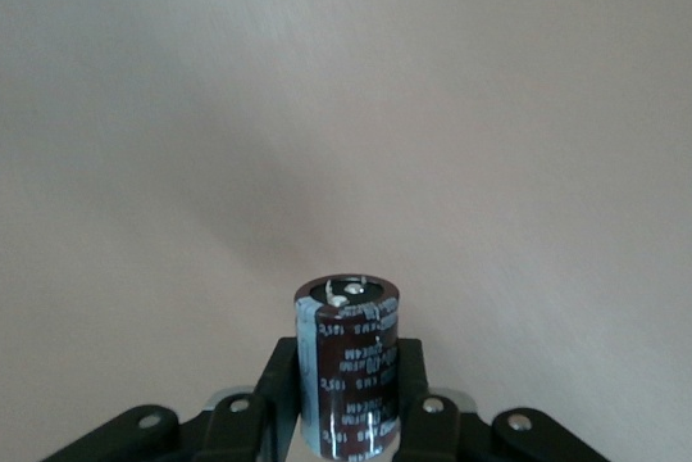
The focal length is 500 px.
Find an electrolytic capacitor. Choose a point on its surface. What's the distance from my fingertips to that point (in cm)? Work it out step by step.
Where the fingertips would meet: at (348, 384), depth ≈ 16.4 cm
Electrolytic capacitor: at (346, 358), depth ≈ 13.1 cm
Ahead = object depth - fingertip depth = 13.1 - 16.4 = -3.3 cm
Right of the fingertips ≈ 0.2 cm
Down from the fingertips ≈ -1.9 cm
Distance = √(ahead² + right² + down²) = √((-3.3)² + 0.2² + (-1.9)²) = 3.8 cm
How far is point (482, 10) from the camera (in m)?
0.235
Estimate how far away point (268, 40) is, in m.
0.232
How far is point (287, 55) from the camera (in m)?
0.233
